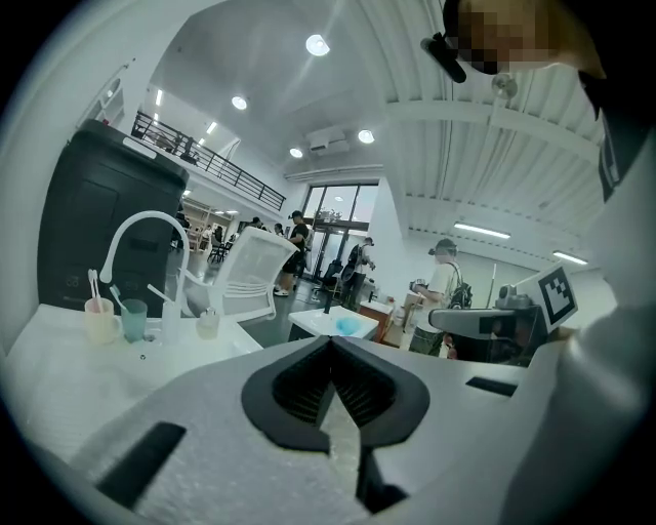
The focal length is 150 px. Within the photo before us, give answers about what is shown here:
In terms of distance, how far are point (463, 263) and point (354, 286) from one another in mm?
3392

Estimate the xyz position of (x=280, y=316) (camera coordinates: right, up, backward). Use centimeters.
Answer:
(-65.8, -78.4, -202.4)

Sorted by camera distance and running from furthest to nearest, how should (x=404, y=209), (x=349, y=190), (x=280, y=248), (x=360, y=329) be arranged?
(x=349, y=190) > (x=404, y=209) > (x=360, y=329) > (x=280, y=248)

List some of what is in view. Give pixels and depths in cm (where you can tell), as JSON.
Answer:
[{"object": "pale pink cup", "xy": [99, 320]}, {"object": "white arched faucet", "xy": [147, 215]}, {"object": "teal translucent cup", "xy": [134, 320]}, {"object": "bottle", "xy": [208, 324], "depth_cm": 41.0}]

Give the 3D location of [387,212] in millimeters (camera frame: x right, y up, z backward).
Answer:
(1985, 1560, -4791)

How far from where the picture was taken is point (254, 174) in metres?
5.38

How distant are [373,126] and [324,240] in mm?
4765

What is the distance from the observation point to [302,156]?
566.3 centimetres

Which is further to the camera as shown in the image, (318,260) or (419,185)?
(318,260)

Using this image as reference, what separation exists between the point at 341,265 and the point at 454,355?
16.610 feet

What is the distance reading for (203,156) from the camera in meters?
3.78

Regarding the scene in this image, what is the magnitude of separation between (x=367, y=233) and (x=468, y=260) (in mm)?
3263

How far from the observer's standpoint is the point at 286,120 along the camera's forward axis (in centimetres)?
399.1

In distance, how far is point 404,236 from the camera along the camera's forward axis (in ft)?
14.55

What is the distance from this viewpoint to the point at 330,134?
14.081ft

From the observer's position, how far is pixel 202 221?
4437mm

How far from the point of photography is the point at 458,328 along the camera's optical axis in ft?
0.46

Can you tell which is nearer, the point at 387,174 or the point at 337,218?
the point at 387,174
